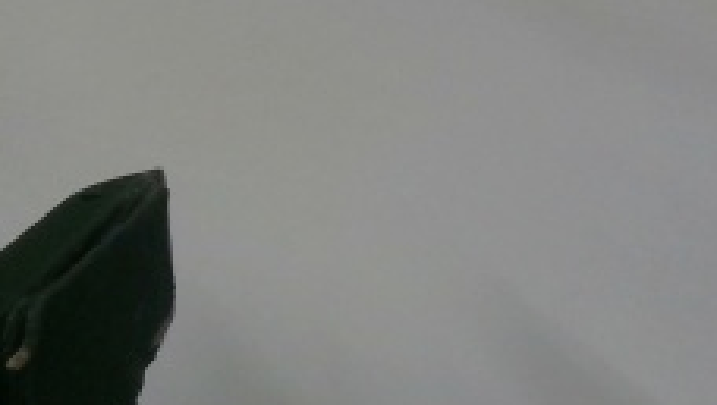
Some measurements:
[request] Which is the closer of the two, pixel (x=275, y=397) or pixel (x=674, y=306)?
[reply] Pixel (x=275, y=397).
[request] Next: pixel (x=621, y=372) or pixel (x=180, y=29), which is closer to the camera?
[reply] Pixel (x=621, y=372).
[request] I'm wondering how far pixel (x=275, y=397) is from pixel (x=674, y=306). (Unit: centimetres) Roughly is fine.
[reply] 12 centimeters.
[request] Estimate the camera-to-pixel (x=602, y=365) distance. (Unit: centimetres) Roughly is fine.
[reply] 18 centimeters.
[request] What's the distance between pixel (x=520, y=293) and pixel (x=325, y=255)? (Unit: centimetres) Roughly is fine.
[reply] 6 centimeters.
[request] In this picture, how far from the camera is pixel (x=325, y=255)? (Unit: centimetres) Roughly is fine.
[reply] 20 centimeters.
